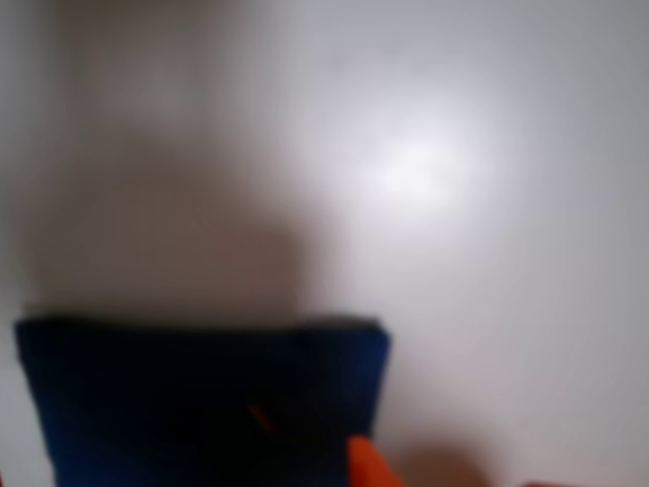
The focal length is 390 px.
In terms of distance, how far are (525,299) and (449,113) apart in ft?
0.182

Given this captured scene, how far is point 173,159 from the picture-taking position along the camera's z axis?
8.9 centimetres

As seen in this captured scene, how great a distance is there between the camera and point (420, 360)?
0.115 m

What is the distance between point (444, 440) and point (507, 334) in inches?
1.77

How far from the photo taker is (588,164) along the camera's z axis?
9.0 centimetres

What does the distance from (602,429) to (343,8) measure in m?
0.147

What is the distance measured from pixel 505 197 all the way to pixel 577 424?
0.087 metres

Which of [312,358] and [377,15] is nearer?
[377,15]

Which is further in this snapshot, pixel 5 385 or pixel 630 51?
pixel 5 385

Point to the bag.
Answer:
(203, 421)

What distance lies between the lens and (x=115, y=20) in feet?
0.253

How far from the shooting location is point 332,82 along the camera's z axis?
83mm

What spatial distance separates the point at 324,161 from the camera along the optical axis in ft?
0.294

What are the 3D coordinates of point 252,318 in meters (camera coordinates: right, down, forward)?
(-0.020, 0.021, 0.107)

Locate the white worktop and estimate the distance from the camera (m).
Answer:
(499,199), 0.094 m

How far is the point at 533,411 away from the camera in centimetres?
12.4

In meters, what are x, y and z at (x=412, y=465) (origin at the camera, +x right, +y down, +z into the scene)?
(0.030, 0.077, 0.134)

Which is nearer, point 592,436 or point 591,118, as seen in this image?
point 591,118

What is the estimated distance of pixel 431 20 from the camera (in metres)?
0.077
